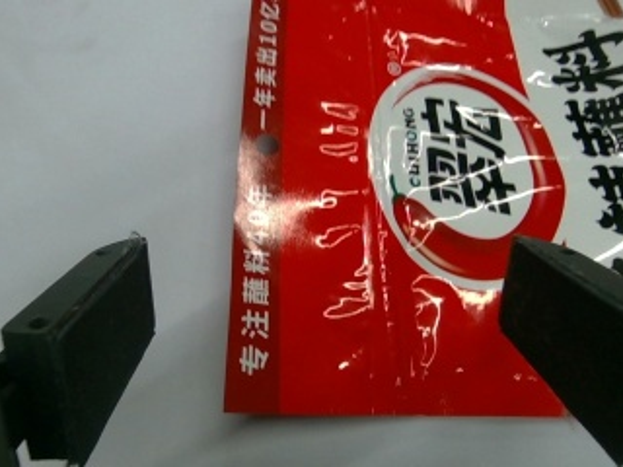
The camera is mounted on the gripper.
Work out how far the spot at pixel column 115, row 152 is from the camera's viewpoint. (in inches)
5.9
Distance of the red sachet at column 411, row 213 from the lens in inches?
5.4
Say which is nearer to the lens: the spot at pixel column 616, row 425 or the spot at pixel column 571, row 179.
spot at pixel column 616, row 425
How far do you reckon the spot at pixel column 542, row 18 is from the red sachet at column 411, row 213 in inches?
4.2
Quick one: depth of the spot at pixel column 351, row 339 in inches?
4.7
